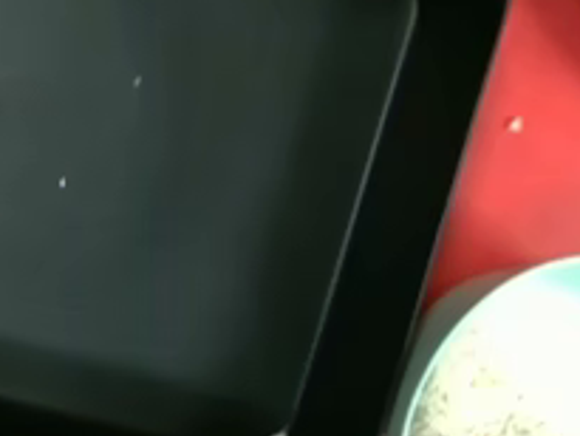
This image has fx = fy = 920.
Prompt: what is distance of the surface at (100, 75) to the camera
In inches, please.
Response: 10.6 inches

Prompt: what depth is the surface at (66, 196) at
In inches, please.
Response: 10.7 inches

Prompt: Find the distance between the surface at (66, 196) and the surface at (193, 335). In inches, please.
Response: 2.3 inches

